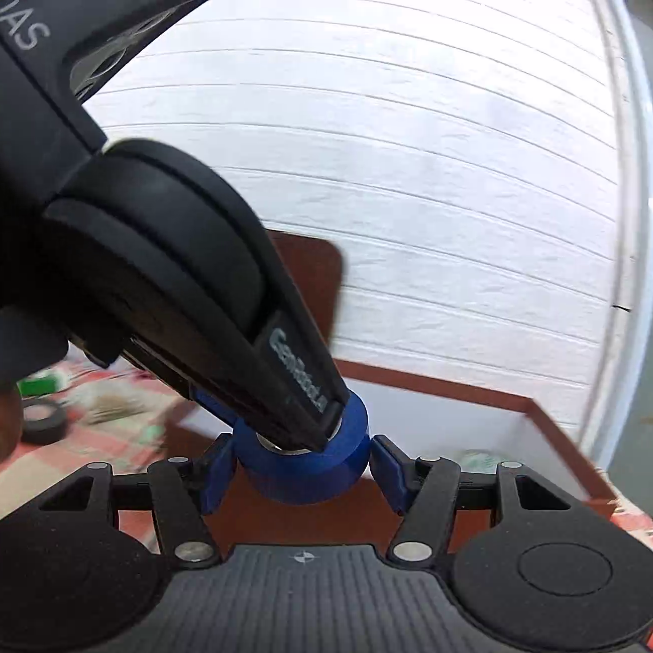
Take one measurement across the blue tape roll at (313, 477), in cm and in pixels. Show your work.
Physical size ≈ 4.4 cm
Edges: (245, 469), (369, 439)
Apparent size = √((369 - 245)² + (469 - 439)²) = 128 px
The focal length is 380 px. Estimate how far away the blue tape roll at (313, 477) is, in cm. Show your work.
Distance = focal length · physical size / apparent size = 380 · 4.4 / 128 = 13.1 cm
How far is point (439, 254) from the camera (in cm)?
50.4
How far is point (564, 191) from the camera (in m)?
0.462
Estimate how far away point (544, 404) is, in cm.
53.2
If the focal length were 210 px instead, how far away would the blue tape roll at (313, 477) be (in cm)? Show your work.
Distance = focal length · physical size / apparent size = 210 · 4.4 / 128 = 7.2 cm
